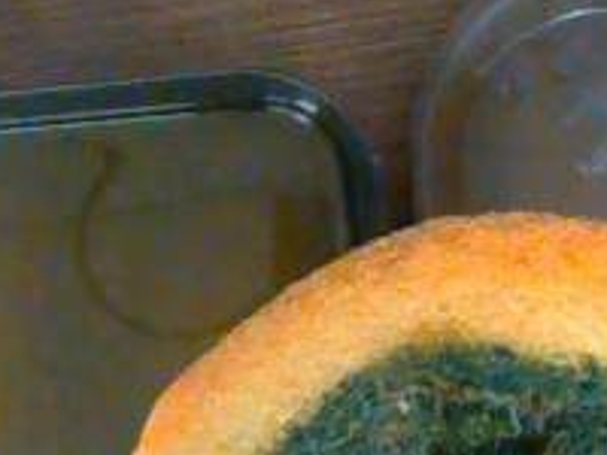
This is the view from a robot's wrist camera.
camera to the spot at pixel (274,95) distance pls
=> Around 23.5 cm
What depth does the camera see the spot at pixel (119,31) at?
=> Around 24.5 cm
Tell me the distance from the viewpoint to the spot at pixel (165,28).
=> Around 24.4 cm
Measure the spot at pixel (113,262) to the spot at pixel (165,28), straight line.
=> Around 5.6 cm
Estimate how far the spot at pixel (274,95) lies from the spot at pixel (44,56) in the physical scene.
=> Around 5.5 cm
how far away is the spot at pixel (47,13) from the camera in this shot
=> Around 24.6 cm
